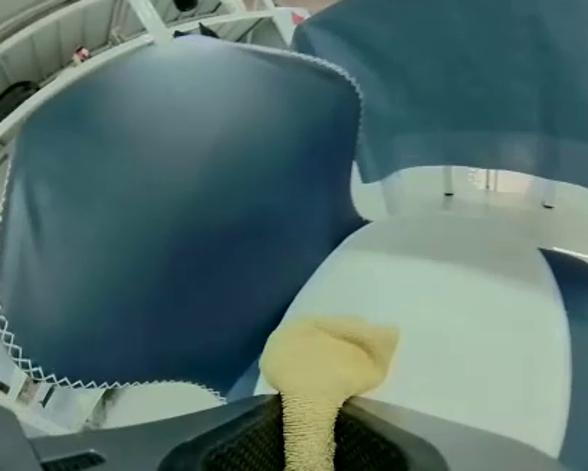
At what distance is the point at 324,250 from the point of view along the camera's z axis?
1.086 ft

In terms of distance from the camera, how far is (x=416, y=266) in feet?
0.79

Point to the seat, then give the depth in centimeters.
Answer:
(477, 335), 14.6 centimeters

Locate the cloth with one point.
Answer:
[317,393]

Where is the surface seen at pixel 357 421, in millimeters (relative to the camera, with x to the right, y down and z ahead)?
(25, 72, 64)

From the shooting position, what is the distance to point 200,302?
0.21 m

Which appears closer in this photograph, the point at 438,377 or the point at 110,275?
the point at 438,377

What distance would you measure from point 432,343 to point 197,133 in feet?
1.04

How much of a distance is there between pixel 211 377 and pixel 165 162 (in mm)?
242

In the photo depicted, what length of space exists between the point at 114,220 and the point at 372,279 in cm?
28.3

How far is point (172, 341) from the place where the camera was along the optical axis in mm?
189

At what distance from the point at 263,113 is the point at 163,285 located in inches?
8.90

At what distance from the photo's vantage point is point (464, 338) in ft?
0.50

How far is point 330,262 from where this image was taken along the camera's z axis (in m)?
0.32

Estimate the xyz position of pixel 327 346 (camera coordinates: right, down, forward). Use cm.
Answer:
(1.7, 5.6, 10.0)

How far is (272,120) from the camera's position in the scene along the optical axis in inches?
10.61

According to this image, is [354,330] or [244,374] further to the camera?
[244,374]

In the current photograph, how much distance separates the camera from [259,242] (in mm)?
265

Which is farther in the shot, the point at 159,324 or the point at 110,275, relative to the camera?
the point at 159,324
